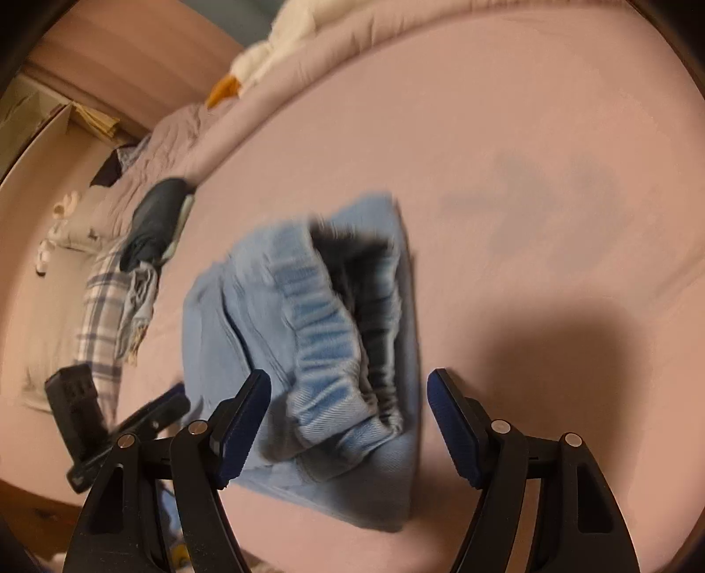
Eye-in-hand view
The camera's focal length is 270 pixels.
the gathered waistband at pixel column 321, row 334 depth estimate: 11.0 cm.
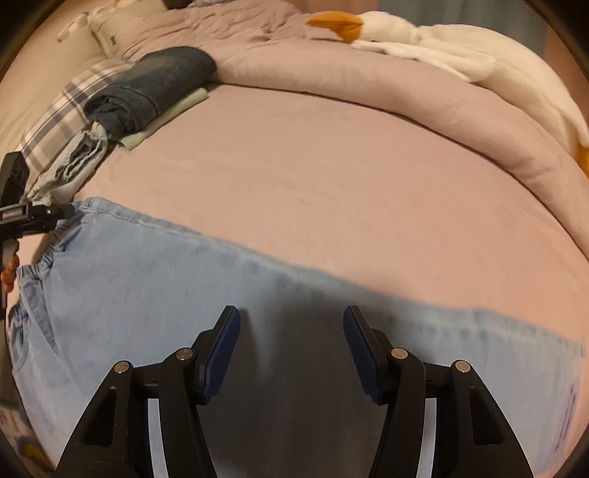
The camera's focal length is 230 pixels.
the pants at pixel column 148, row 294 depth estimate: 12.7 cm.
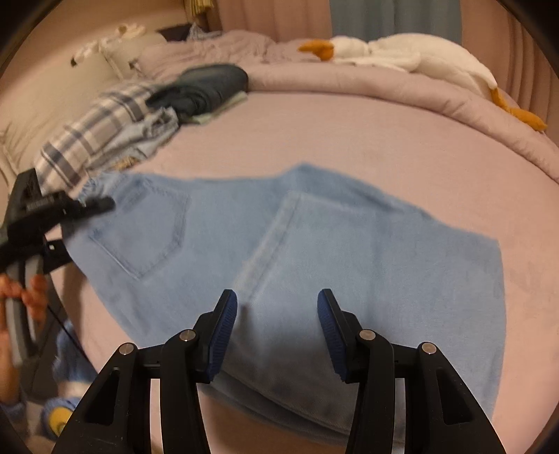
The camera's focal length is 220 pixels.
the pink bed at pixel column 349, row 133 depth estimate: 27.8 cm.
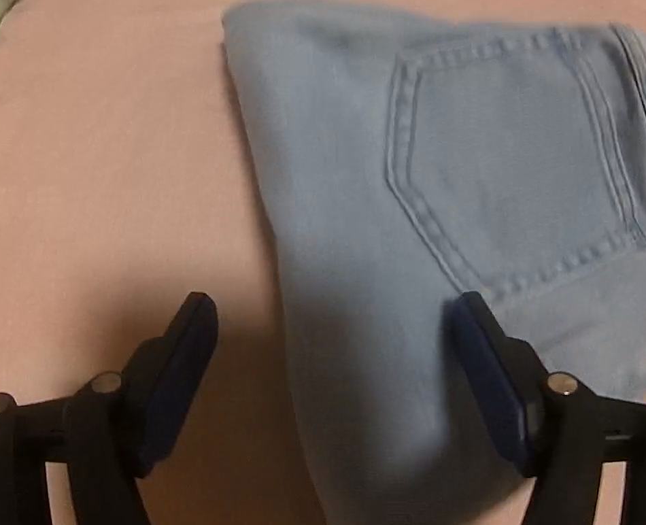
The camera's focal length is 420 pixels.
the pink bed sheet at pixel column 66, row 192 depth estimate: 12.6 cm.
